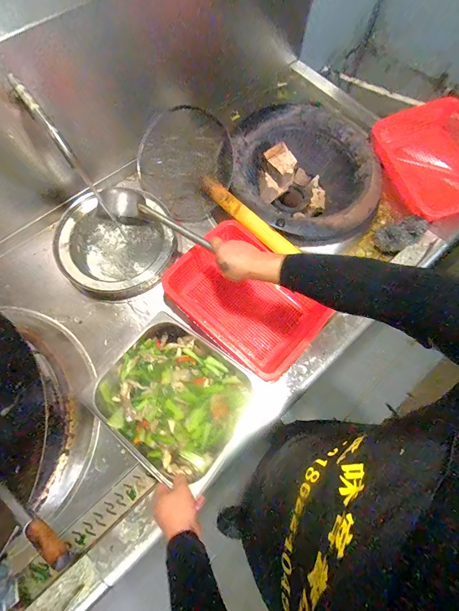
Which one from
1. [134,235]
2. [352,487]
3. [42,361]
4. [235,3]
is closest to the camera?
[352,487]

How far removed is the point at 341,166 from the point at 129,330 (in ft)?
2.565

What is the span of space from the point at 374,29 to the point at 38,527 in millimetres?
1965

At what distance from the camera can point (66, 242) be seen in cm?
78.1

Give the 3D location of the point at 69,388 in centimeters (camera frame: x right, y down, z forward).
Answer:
(-35.1, 18.1, 64.4)

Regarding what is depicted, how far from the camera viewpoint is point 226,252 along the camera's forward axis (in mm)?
567

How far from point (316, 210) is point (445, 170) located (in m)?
0.418

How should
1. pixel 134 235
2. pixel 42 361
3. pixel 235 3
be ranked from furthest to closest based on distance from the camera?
1. pixel 235 3
2. pixel 134 235
3. pixel 42 361

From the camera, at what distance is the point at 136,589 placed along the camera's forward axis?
50.16 inches

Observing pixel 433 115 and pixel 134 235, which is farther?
pixel 433 115

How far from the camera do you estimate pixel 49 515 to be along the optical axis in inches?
23.83

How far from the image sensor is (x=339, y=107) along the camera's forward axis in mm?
1042

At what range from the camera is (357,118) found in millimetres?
1037

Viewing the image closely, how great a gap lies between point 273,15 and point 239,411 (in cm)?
121.2

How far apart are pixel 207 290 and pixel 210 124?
46.7cm

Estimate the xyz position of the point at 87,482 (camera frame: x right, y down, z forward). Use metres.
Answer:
(-0.309, 0.385, 0.641)

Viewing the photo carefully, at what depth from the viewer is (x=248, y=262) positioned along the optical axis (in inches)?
21.04

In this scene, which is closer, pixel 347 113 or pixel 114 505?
pixel 114 505

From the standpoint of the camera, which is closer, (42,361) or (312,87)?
(42,361)

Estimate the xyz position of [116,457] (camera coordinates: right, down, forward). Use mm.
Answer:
(-253, 342, 660)

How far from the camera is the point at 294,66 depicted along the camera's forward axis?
1056 millimetres

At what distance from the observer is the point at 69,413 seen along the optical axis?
624mm

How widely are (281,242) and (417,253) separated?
0.392 metres
